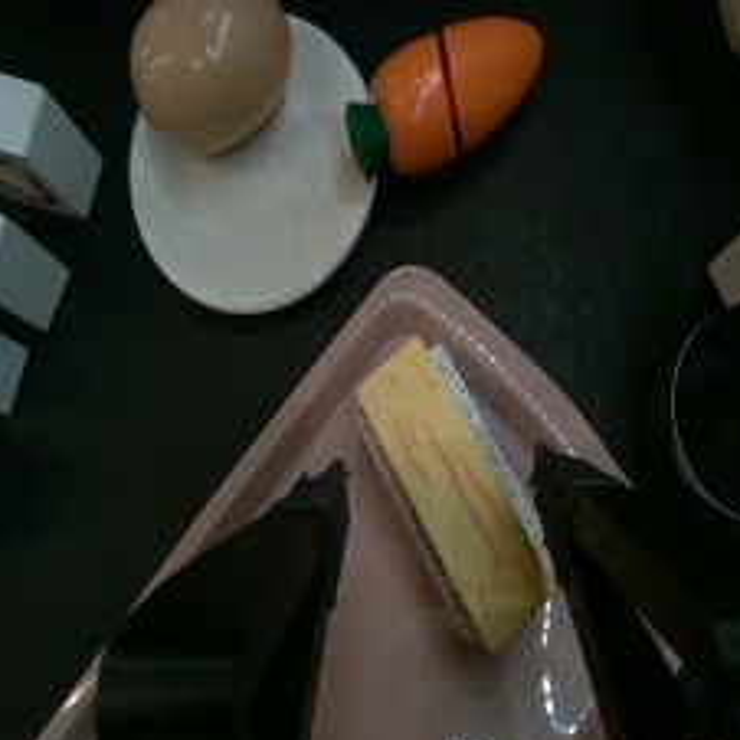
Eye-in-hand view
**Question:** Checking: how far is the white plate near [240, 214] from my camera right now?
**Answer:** 20.9 cm.

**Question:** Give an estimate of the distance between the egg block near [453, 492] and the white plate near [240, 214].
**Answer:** 12.5 cm.

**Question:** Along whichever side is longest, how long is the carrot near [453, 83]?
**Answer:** 6.8 cm.

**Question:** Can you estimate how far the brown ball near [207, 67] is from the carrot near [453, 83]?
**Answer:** 8.8 cm.

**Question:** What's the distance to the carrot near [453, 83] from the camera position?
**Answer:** 19.1 cm.

